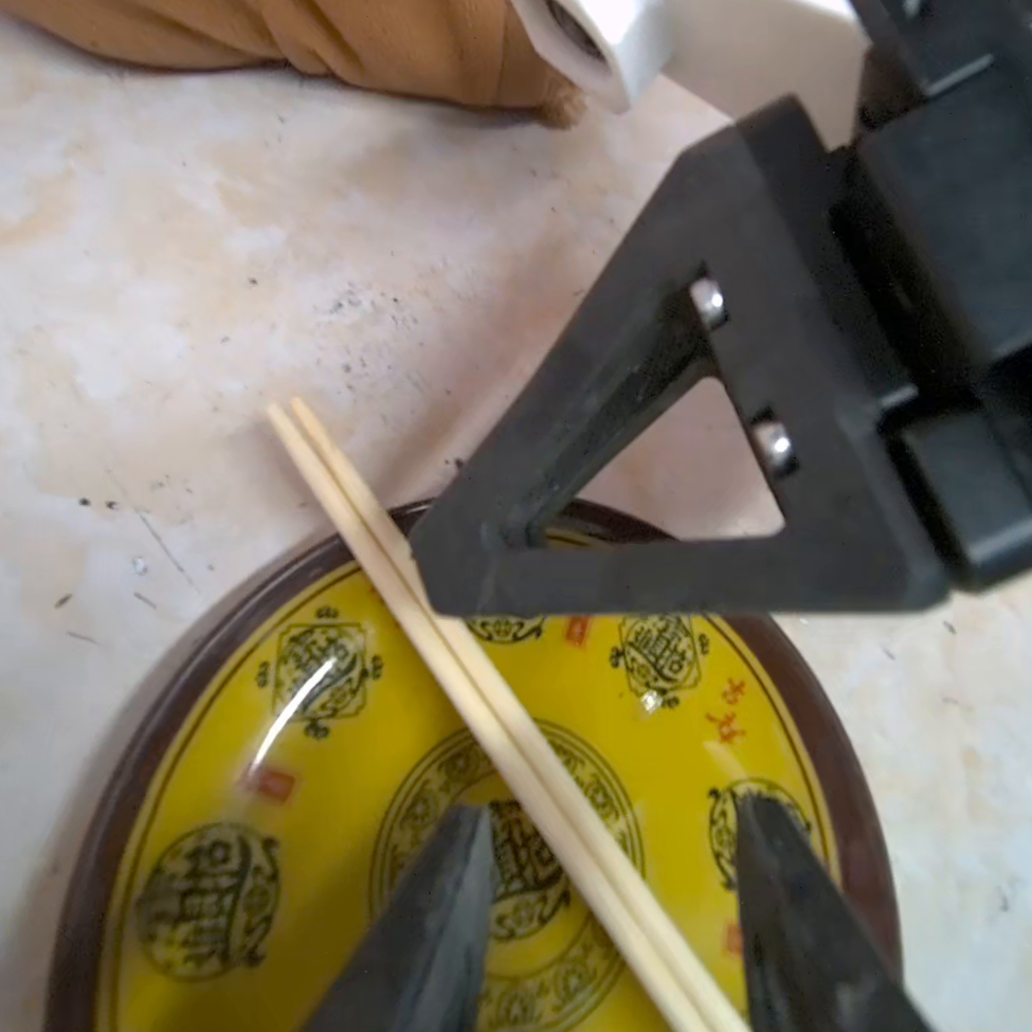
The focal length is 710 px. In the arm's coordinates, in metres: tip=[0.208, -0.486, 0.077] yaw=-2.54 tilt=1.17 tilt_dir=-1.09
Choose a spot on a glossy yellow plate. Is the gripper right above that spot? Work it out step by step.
Glossy yellow plate: pixel (338, 776)
Going straight down, the gripper lands at: (526, 909)
Gap right in the picture: about -0.039 m
Gap up in the picture: about 0.021 m
Picture right, in the arm's axes = (cos(yaw), sin(yaw)) = (cos(-2.54), sin(-2.54)) = (-0.824, -0.566)
Picture up, in the arm's axes = (-sin(yaw), cos(yaw)) = (0.566, -0.824)
Move = gap right * picture right + gap up * picture up = -0.039 * (-0.824, -0.566) + 0.021 * (0.566, -0.824) = (0.044, 0.005) m
New position = tip + move = (0.208, -0.486) + (0.044, 0.005) = (0.252, -0.481) m
Length of the move = sqrt(0.044^2 + 0.005^2) = 0.044 m
Lined up (within 0.02 m)? 0.044 >= 0.02, so no
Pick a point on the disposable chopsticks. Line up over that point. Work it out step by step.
Disposable chopsticks: pixel (525, 768)
Going straight down, the gripper lands at: (526, 909)
Gap right in the picture: about -0.004 m
Gap up in the picture: about 0.020 m
Picture right, in the arm's axes = (cos(yaw), sin(yaw)) = (cos(-2.54), sin(-2.54)) = (-0.824, -0.566)
Picture up, in the arm's axes = (-sin(yaw), cos(yaw)) = (0.566, -0.824)
Move = gap right * picture right + gap up * picture up = -0.004 * (-0.824, -0.566) + 0.020 * (0.566, -0.824) = (0.015, -0.014) m
New position = tip + move = (0.208, -0.486) + (0.015, -0.014) = (0.223, -0.500) m
Length of the move = sqrt(0.015^2 + (-0.014)^2) = 0.021 m
Lined up before the move (within 0.02 m)? 0.021 >= 0.02, so no
